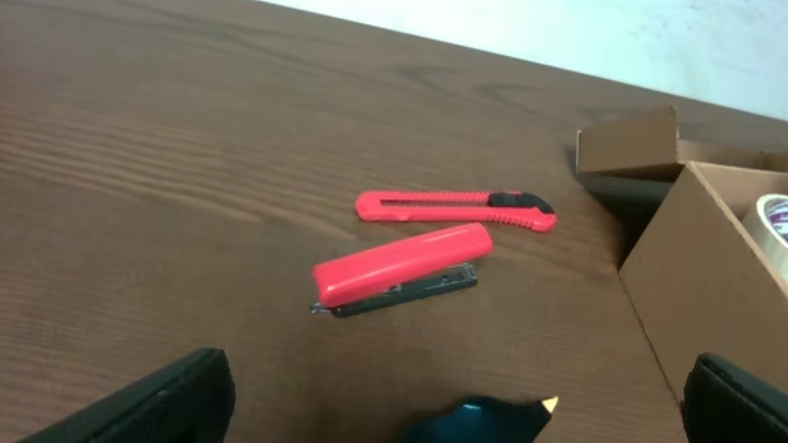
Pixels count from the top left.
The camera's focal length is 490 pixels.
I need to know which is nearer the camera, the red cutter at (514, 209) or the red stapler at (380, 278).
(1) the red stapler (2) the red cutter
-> (1) the red stapler
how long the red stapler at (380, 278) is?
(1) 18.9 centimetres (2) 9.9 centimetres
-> (2) 9.9 centimetres
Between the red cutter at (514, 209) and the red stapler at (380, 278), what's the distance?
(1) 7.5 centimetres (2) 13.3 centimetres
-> (2) 13.3 centimetres
